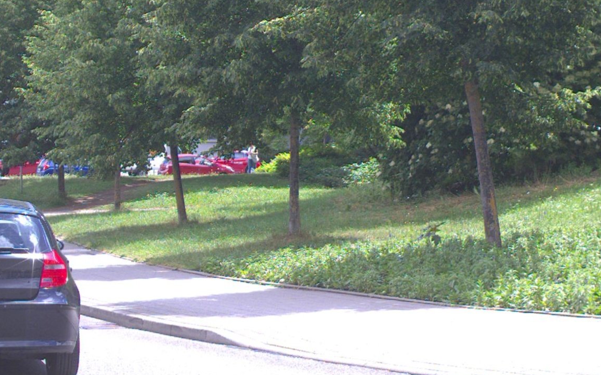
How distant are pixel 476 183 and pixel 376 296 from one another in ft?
59.2

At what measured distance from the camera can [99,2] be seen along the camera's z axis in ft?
130

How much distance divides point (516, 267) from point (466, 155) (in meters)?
15.4

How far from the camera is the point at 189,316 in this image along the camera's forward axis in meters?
20.4

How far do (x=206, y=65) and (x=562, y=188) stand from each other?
7844 mm

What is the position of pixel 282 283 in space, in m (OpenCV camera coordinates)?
(-0.27, 1.37, 25.92)

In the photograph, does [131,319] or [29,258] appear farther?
[131,319]

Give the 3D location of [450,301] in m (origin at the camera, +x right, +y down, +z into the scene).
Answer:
(1.73, 1.31, 20.84)

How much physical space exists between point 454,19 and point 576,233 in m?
4.87

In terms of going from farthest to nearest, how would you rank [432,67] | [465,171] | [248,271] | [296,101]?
[465,171], [296,101], [248,271], [432,67]

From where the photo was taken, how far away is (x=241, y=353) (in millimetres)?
16834

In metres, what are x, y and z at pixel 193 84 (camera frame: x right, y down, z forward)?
(-1.89, -1.80, 31.60)

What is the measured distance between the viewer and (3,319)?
12.7m

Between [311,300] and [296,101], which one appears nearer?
[311,300]

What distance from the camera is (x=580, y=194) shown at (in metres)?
33.5

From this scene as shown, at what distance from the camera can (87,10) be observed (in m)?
48.7

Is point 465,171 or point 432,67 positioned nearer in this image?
point 432,67

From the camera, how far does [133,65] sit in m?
39.3

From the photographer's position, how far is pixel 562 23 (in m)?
22.8

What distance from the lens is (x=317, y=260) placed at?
2632 centimetres

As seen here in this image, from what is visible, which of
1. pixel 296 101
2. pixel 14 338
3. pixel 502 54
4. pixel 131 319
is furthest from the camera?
pixel 296 101

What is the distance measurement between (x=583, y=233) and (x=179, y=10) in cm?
1469

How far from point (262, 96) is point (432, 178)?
6.94 m
